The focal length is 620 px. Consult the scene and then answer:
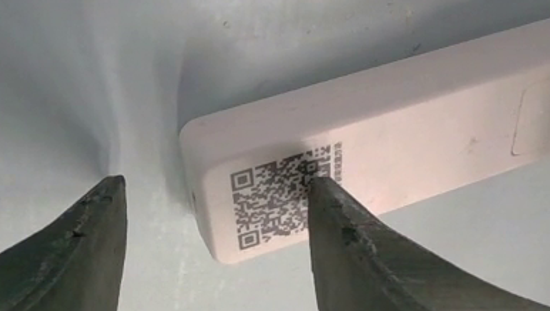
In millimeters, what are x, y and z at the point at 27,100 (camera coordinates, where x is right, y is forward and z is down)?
(-55, 132, -12)

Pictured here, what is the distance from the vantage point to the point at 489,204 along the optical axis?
22.4cm

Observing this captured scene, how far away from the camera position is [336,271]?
0.380ft

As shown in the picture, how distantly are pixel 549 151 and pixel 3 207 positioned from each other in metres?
0.151

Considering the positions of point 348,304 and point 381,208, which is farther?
point 381,208

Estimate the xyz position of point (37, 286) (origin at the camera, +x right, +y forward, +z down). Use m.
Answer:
(-0.033, 0.083, 0.018)

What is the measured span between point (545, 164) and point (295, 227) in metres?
0.111

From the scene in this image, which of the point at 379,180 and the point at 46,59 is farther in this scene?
the point at 379,180

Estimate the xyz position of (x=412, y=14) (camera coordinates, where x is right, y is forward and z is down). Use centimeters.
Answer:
(3.6, 16.3, -3.7)

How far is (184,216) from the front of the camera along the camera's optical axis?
0.557ft

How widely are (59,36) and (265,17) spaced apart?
0.158 ft

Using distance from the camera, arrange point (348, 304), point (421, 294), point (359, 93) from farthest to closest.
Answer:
1. point (359, 93)
2. point (348, 304)
3. point (421, 294)

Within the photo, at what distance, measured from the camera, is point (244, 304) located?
201mm

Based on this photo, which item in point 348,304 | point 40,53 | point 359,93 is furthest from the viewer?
point 359,93

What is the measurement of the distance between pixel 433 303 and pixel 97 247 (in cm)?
6.1

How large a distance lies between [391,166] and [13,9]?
0.322 feet

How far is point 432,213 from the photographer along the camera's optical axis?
214mm

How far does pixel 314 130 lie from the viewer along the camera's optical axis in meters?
0.144

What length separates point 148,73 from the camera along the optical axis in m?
0.141

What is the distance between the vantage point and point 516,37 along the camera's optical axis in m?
0.168

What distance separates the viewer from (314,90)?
0.153 meters

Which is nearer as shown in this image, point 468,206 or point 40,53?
point 40,53
